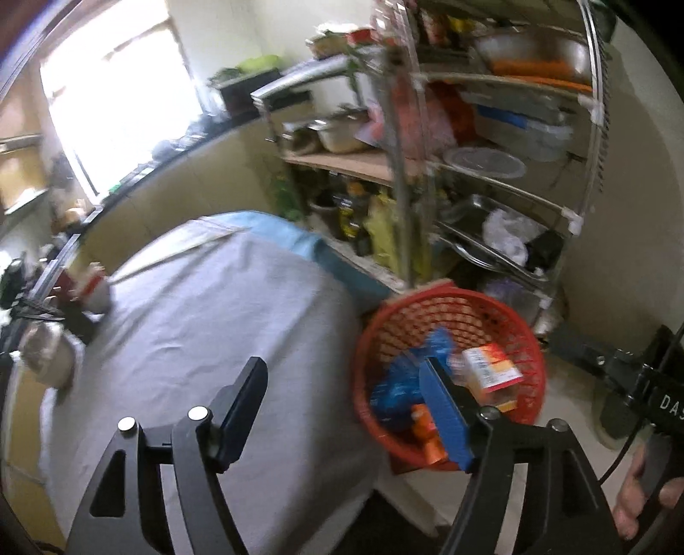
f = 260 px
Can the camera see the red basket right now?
yep

